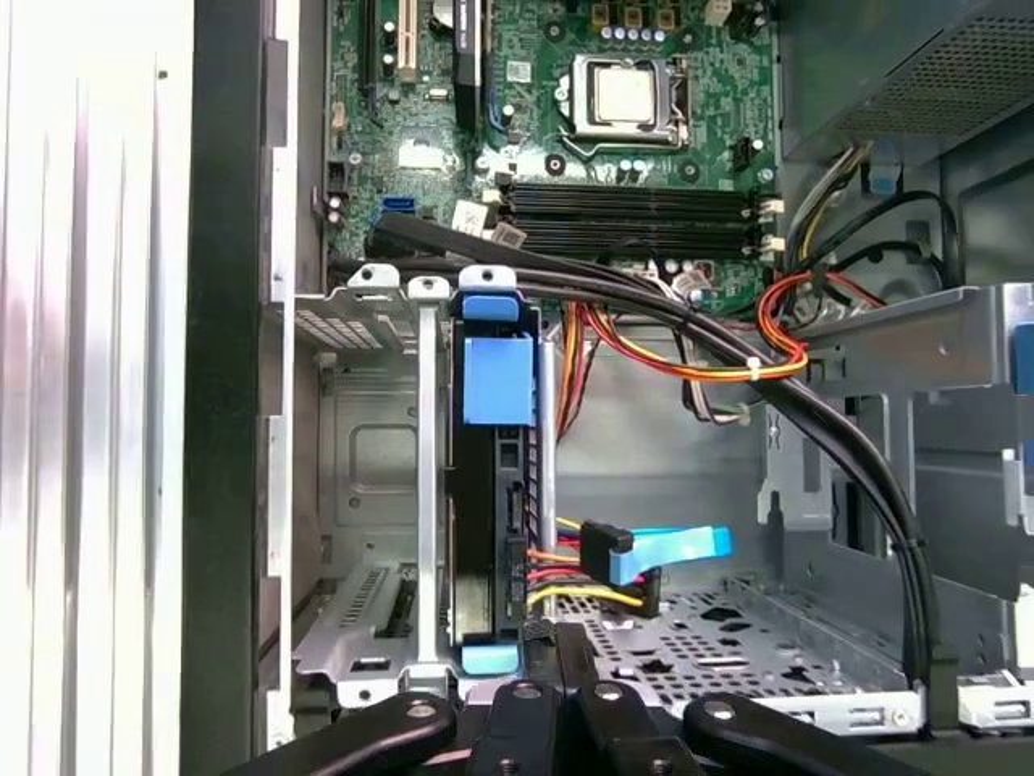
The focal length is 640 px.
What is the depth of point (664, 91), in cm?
34.5
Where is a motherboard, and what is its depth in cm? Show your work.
Location: (605, 130)
Opposite edges: (327, 156), (776, 156)
Size in pixels = 776 - 327 = 449 px
Real size: about 24.6 cm
Distance from the camera = focal length * real size / size in pixels = 640 * 24.6 / 449 = 35.1 cm
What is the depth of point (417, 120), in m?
0.337
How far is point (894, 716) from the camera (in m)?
0.189
